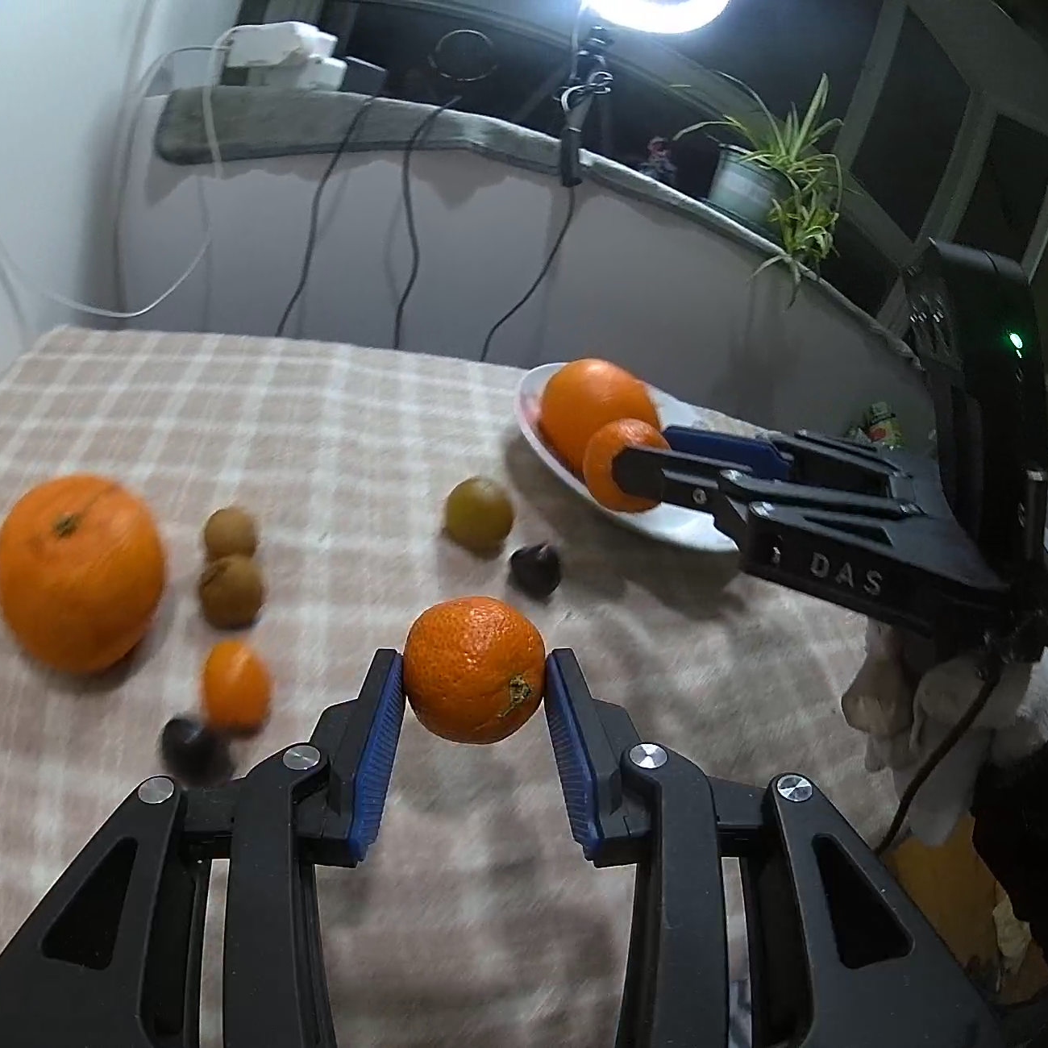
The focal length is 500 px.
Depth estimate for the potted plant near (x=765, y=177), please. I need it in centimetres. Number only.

44.7

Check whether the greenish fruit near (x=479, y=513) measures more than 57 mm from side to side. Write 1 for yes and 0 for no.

0

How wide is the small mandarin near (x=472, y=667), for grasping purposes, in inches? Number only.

1.3

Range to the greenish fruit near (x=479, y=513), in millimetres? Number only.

223

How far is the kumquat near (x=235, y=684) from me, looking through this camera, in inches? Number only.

5.4

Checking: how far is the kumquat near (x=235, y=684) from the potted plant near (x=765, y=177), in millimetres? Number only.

765

